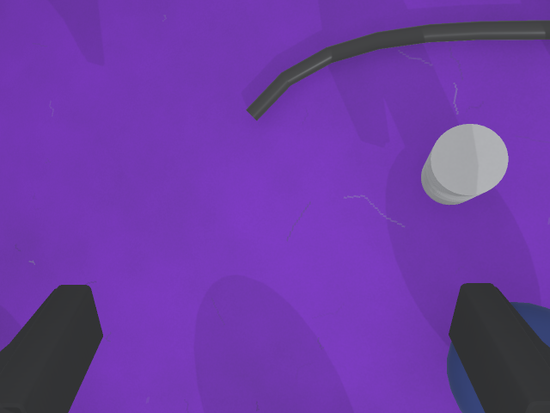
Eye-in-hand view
> Tell me whether point (502, 143) sits left of the fingers.
(A) Yes
(B) No
B
> The cylinder: offset from the fingertips, in the hand frame?
(A) right: 0.054 metres; down: 0.031 metres; forward: 0.025 metres
(B) right: 0.054 metres; up: 0.031 metres; forward: 0.025 metres
(C) left: 0.054 metres; up: 0.031 metres; forward: 0.025 metres
(D) left: 0.054 metres; down: 0.031 metres; forward: 0.025 metres
B
> Relative to my fingertips, how far to the side is point (141, 327)?
(A) left: 0.057 metres
(B) right: 0.057 metres
A
> Point (473, 79) — how far ahead of the fingertips along the approach axis?
(A) 0.074 metres
(B) 0.116 metres
A
> If you want to line up with point (473, 79), is it a left or a right move?
(A) right
(B) left
A
